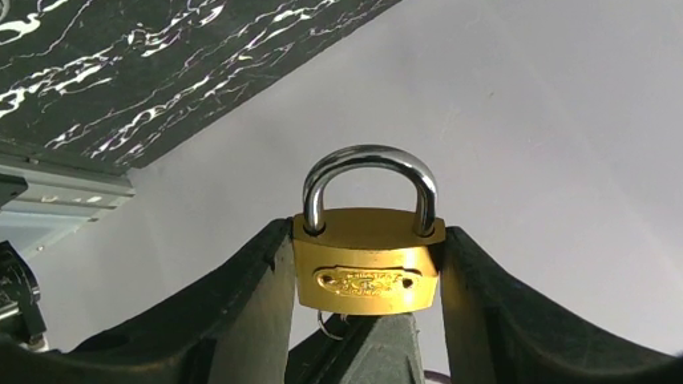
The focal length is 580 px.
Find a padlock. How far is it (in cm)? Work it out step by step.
Location: (367, 249)
Edges: (368, 145), (368, 314)
Span in the image = 314 − 145 = 169 px
Physical span ≈ 4.3 cm
Depth = focal length × physical span ÷ span in the image = 580 × 4.3 ÷ 169 = 14.8 cm
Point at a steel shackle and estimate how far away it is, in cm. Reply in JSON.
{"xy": [355, 157], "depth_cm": 14.4}
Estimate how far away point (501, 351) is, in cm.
8.2
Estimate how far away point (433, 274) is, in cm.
14.6
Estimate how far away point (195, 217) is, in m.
0.713
